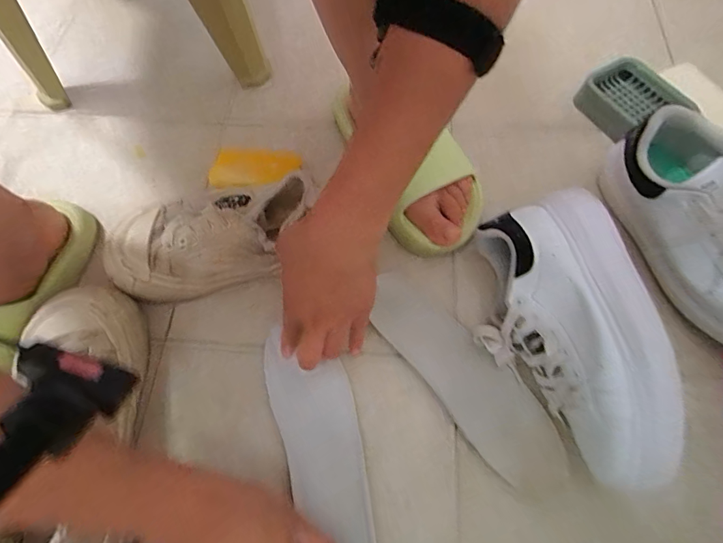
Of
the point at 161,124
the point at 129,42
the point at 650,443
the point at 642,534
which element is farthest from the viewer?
the point at 129,42

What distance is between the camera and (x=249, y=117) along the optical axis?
53.4 centimetres

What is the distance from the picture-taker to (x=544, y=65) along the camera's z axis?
1.754ft

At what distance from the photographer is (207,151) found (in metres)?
0.51

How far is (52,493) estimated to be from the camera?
214 millimetres

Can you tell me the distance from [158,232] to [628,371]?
1.419ft

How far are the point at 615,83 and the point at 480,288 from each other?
1.060 feet

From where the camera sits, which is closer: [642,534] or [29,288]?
[642,534]

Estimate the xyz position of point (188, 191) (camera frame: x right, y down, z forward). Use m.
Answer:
(-0.204, -0.094, 0.472)

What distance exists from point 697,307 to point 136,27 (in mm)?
809

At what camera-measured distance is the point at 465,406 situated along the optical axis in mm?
370

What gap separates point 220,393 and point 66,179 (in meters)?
0.34

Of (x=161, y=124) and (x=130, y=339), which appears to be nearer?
(x=130, y=339)

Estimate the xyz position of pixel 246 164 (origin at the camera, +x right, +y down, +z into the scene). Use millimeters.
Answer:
(-140, -131, 487)

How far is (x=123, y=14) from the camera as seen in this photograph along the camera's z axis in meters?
0.62

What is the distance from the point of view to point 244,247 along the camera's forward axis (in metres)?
0.38

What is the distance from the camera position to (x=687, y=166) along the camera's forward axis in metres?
0.40

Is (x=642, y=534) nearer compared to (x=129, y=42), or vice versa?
(x=642, y=534)

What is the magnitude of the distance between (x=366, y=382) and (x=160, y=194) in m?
0.33

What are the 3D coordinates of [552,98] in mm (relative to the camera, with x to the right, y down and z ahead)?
(249, -224, 519)

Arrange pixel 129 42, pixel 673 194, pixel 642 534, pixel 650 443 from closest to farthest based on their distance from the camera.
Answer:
1. pixel 650 443
2. pixel 642 534
3. pixel 673 194
4. pixel 129 42

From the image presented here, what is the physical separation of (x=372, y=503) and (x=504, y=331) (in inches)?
7.67

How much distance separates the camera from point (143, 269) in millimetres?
387
